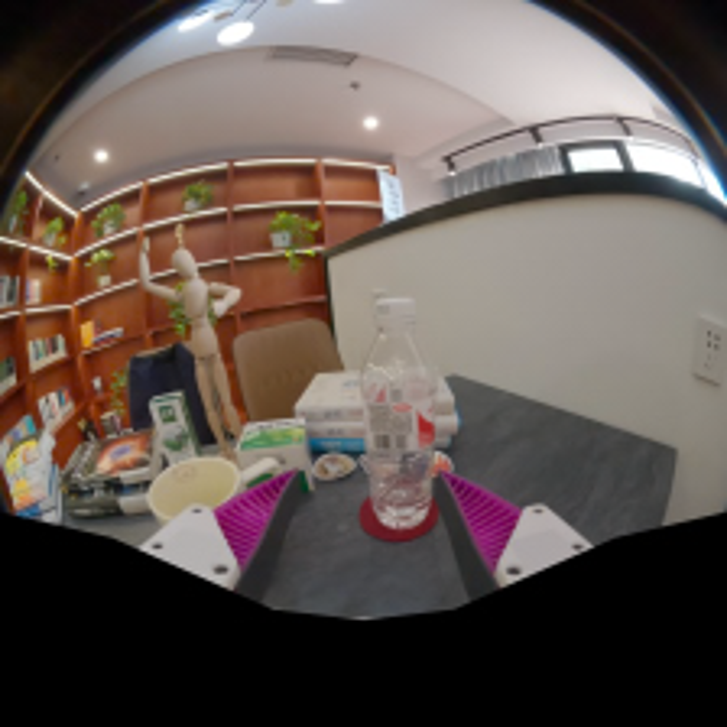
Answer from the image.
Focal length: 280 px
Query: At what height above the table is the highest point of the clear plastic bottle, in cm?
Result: 21.8 cm
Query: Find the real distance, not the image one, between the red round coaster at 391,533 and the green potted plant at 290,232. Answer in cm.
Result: 227.1 cm
